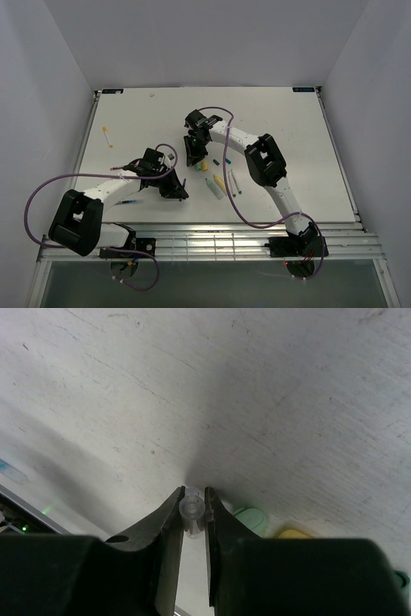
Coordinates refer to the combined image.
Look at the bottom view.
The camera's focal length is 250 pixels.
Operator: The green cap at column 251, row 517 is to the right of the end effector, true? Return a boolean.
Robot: true
